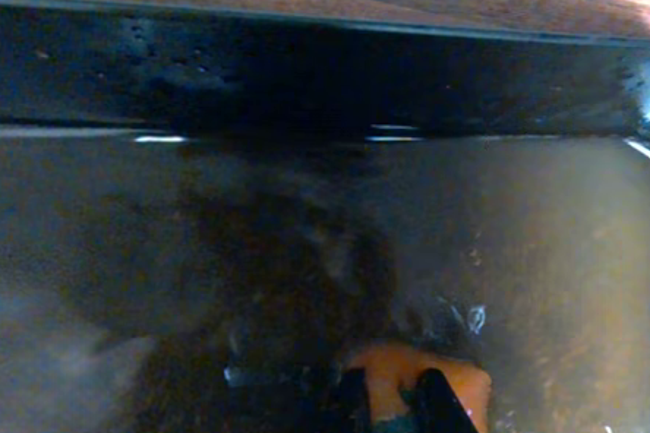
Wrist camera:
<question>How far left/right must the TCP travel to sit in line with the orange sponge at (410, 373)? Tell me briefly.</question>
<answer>Roughly 0.5 centimeters right for the orange sponge at (410, 373).</answer>
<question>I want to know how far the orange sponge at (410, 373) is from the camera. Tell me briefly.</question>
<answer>I'd say 9.4 centimeters.</answer>
